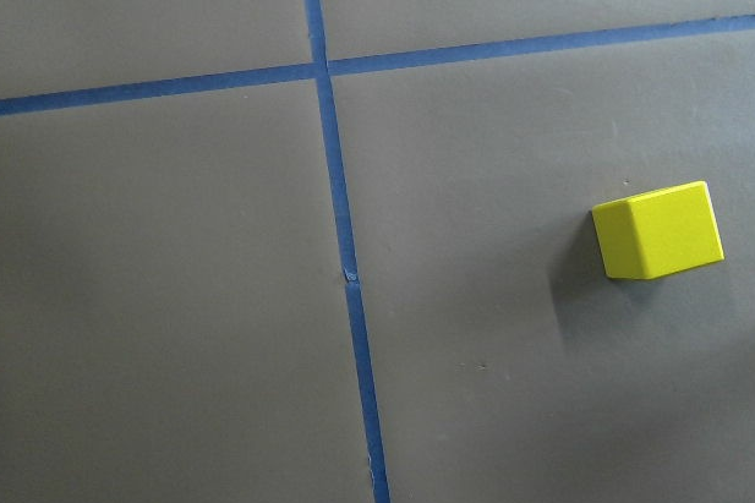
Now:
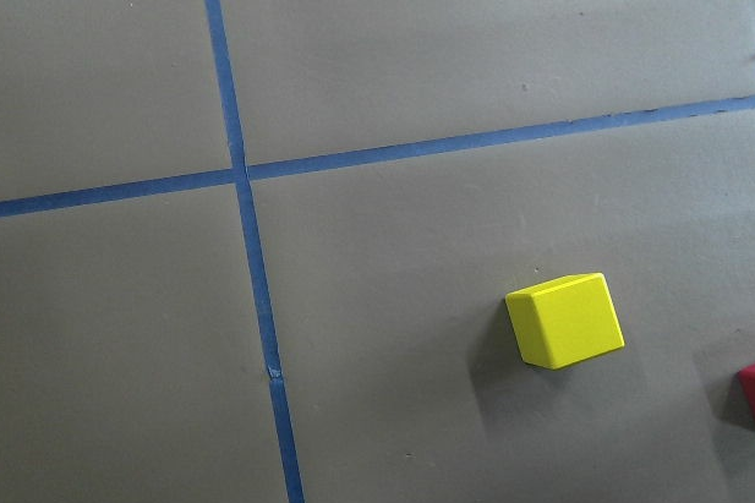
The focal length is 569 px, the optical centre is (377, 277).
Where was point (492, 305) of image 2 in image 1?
[578, 217]
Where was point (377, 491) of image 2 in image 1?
[450, 400]
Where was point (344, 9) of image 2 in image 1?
out of view
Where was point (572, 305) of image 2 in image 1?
[670, 213]
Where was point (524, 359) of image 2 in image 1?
[608, 273]
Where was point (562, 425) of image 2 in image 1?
[643, 345]
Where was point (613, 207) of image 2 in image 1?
[712, 118]
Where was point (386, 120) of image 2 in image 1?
[474, 16]
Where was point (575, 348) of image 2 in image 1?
[672, 258]
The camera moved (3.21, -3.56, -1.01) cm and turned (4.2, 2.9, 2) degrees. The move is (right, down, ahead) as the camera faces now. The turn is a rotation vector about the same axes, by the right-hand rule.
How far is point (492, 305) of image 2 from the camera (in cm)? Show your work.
In image 1: (578, 217)
Lens distortion: small
Without the rotation = (578, 217) rotated by (-4.2, -2.9, -2) degrees = (544, 253)
Disparity in x = 544 - 492 = 52 px
Pixels from centre = 544 - 377 = 167 px
Depth = (focal length × move right - pixels from centre × move ahead) / disparity = (569 × 3.21 - 167 × (-1.01)) / 52 = (1826.49 - (-168.67)) / 52 = 1995.16 / 52 = 38.4 cm
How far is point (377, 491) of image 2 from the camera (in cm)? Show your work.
In image 1: (450, 400)
Lens distortion: small
Without the rotation = (450, 400) rotated by (-4.2, -2.9, -2) degrees = (427, 441)
Disparity in x = 427 - 377 = 50 px
Pixels from centre = 427 - 377 = 50 px
Depth = (focal length × move right - pixels from centre × move ahead) / disparity = (569 × 3.21 - 50 × (-1.01)) / 50 = (1826.49 - (-50.5)) / 50 = 1876.99 / 50 = 37.5 cm
